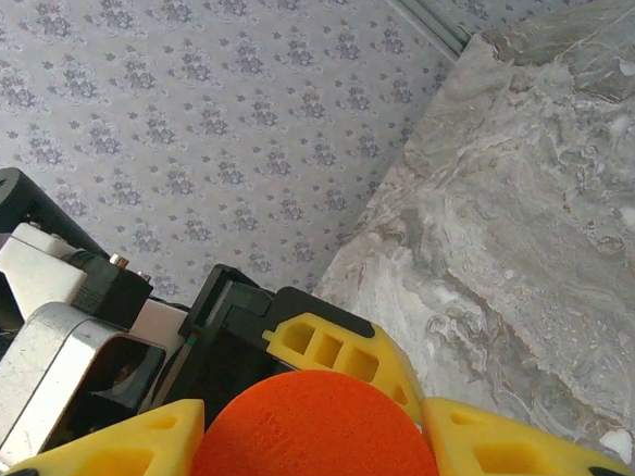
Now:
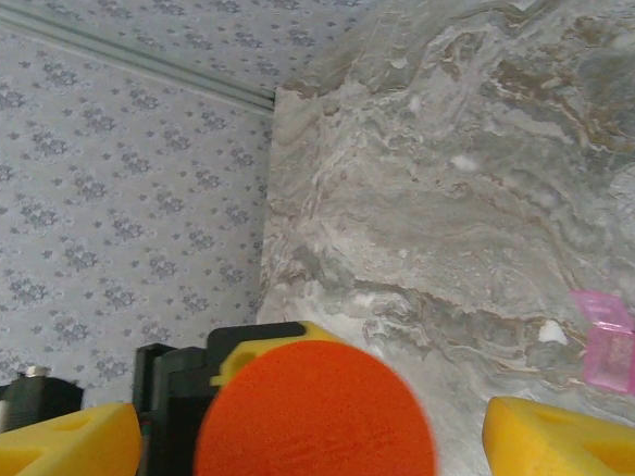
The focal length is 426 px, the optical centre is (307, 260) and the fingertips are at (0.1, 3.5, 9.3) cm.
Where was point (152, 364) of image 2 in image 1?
[223, 285]
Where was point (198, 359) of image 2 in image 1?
[262, 307]
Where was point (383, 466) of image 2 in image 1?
out of view
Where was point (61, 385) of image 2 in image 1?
[134, 279]
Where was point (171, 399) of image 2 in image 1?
[222, 329]
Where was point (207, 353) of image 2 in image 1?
[272, 305]
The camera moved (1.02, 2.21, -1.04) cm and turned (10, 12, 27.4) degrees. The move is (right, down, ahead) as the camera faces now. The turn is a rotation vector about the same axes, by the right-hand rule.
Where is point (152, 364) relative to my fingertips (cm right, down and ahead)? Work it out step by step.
Match in image 1: (223, 285)
Lens distortion: small
Without the rotation = (223, 285) rotated by (-10, -12, -27.4) degrees = (166, 425)
Disparity in y = 425 - 364 = 61 px
Pixels from centre = 425 - 260 = 165 px
Depth = (focal length · move down - pixels from centre · move ahead) / disparity = (426 · 2.21 - 165 · (-1.04)) / 61 = (941.46 - (-171.6)) / 61 = 1113.06 / 61 = 18.2 cm
Right of the camera = (x - centre x) · depth / focal length = (152 - 307) · 18.2 / 426 = -6.6 cm
Down from the camera = (y - centre y) · depth / focal length = (364 - 260) · 18.2 / 426 = 4.4 cm
From the fingertips = (right, down, depth) - fingertips = (-6.6, 4.4, 18.2) - (0.1, 3.5, 9.3) = (-6.7, 0.9, 8.9) cm
Between the fingers? no
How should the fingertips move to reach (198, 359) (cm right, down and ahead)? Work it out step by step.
Match in image 1: (262, 307)
Lens distortion: small
Without the rotation = (262, 307) rotated by (-10, -12, -27.4) degrees = (216, 424)
Disparity in y = 424 - 359 = 65 px
Pixels from centre = 424 - 260 = 164 px
Depth = (focal length · move down - pixels from centre · move ahead) / disparity = (426 · 2.21 - 164 · (-1.04)) / 65 = (941.46 - (-170.56)) / 65 = 1112.02 / 65 = 17.1 cm
Right of the camera = (x - centre x) · depth / focal length = (198 - 307) · 17.1 / 426 = -4.4 cm
Down from the camera = (y - centre y) · depth / focal length = (359 - 260) · 17.1 / 426 = 4.0 cm
From the fingertips = (right, down, depth) - fingertips = (-4.4, 4.0, 17.1) - (0.1, 3.5, 9.3) = (-4.5, 0.5, 7.8) cm
Between the fingers? no
